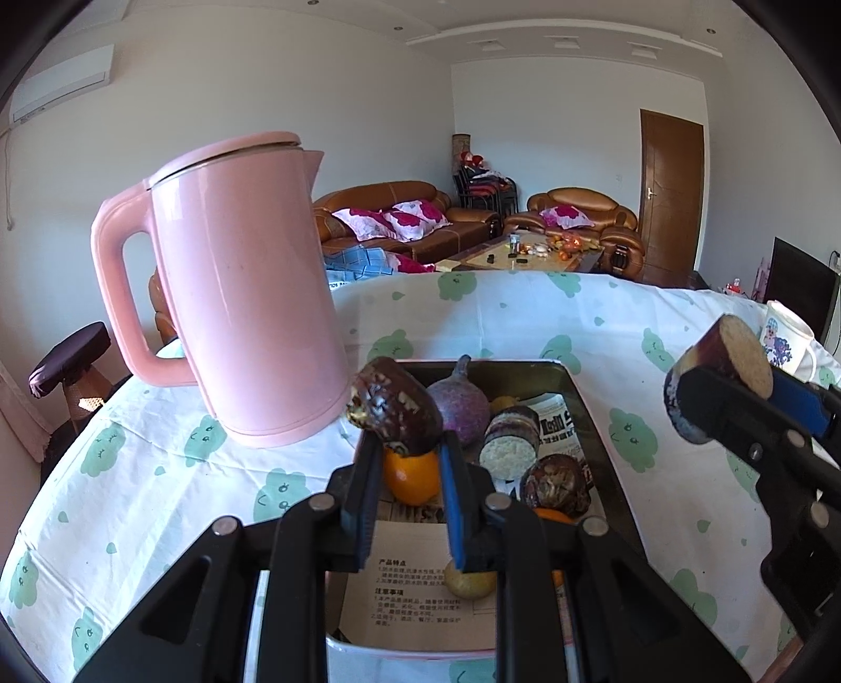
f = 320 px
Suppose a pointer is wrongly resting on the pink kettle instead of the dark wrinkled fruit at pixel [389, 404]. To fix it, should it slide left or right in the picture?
right
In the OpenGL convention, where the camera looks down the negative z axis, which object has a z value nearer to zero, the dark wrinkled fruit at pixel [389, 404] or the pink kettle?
the dark wrinkled fruit
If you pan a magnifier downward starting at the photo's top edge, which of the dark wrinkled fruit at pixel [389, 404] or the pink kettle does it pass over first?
the pink kettle
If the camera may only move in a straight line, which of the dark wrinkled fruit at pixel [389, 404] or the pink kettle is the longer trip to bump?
the pink kettle
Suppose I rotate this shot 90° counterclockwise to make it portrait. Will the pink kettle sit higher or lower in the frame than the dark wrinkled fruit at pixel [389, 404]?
lower
